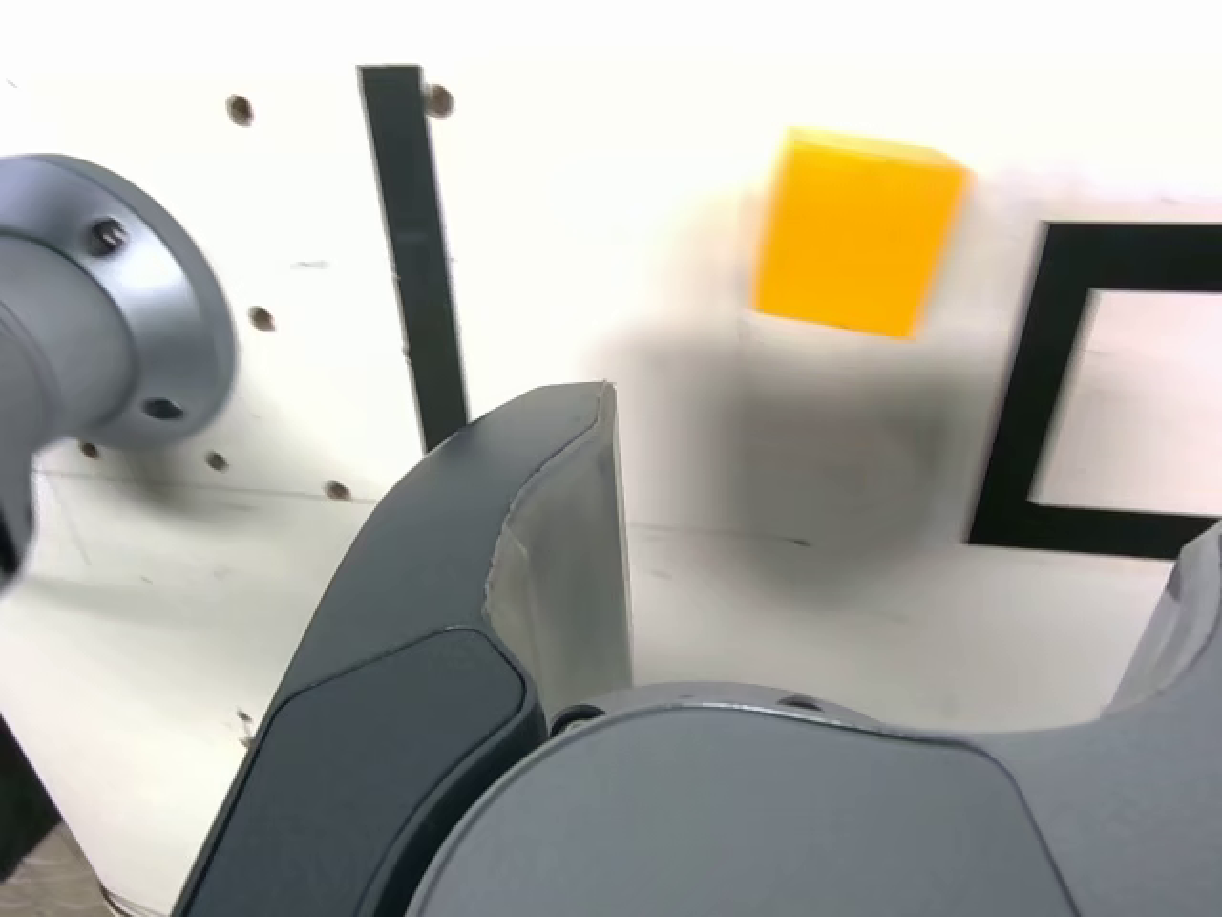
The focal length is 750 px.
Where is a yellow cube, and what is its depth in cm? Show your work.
Pixel: (858, 230)
Endpoints: (767, 215), (943, 251)
Apparent span = √((943 − 767)² + (251 − 215)²) = 180 px
Real span ≈ 4.1 cm
Depth = focal length × real span / apparent span = 750 × 4.1 / 180 = 17.1 cm
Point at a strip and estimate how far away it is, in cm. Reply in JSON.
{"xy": [417, 268], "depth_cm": 23.9}
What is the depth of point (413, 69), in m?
0.210
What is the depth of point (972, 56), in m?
0.184
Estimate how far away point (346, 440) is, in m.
0.278
